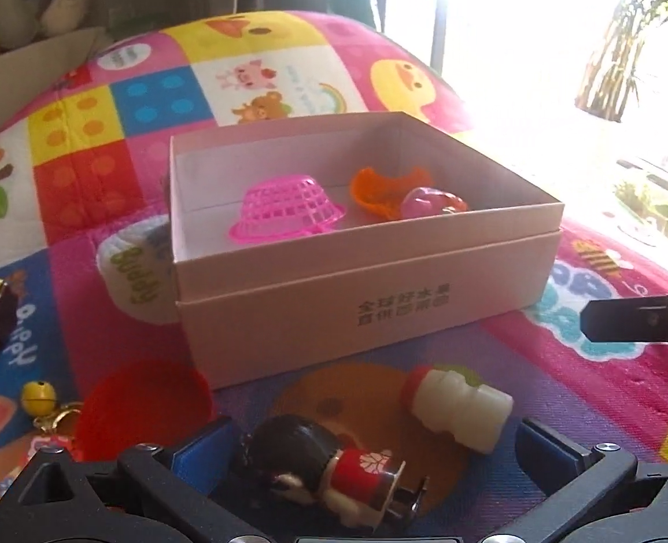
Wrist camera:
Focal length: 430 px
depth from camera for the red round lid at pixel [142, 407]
17.2 centimeters.

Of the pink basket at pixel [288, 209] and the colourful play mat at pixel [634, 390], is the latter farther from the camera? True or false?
False.

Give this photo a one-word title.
Toys

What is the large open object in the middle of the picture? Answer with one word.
Box

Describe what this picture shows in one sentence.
A robot gripper reaches toward small toys lying on a colorful cartoon-patterned mat, in front of an open pale pink box with a few more plastic items inside.

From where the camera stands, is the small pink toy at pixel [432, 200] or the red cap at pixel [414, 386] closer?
The red cap.

